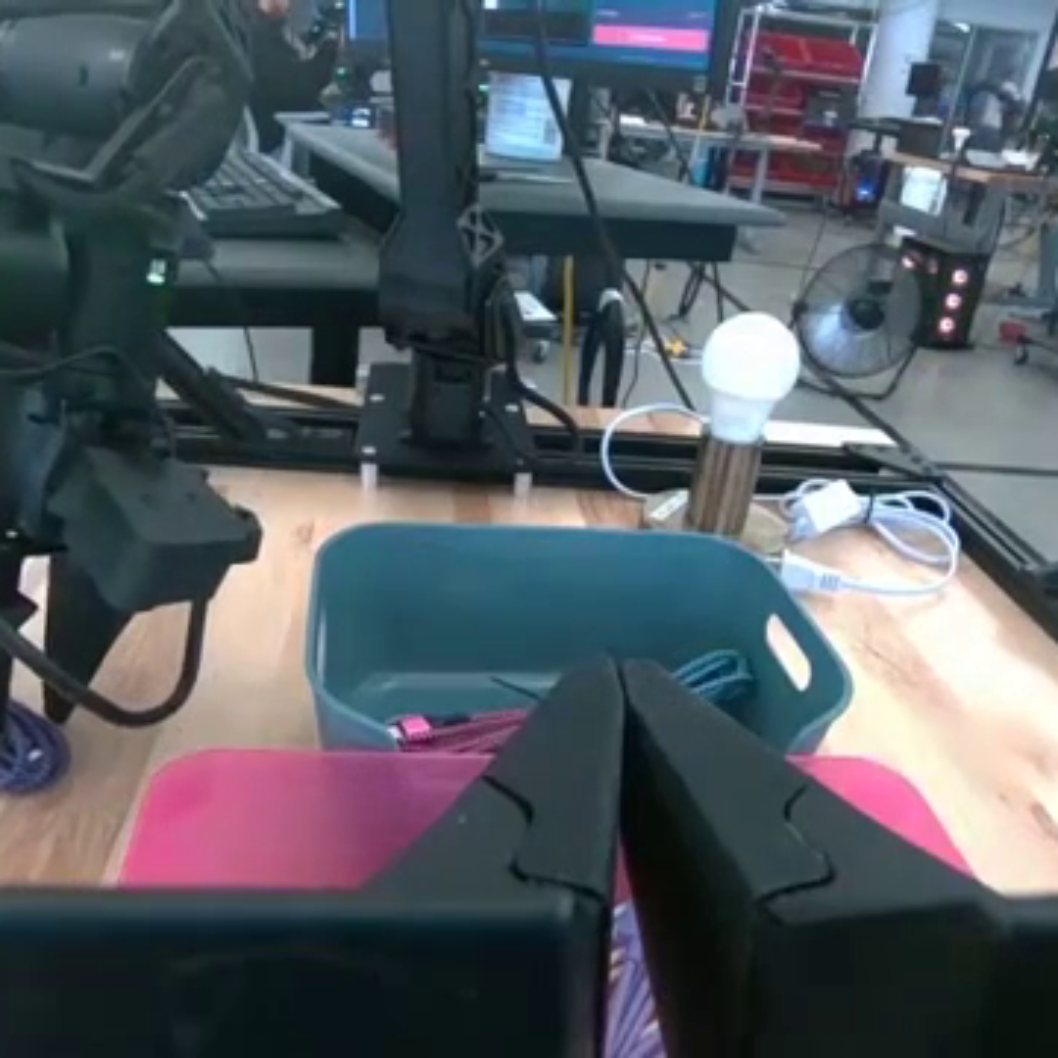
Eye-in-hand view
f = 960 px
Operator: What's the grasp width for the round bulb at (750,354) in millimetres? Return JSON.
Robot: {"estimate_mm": 54}
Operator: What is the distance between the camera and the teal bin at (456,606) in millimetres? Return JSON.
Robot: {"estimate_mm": 427}
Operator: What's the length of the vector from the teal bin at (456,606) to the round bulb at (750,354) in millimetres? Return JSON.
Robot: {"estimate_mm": 244}
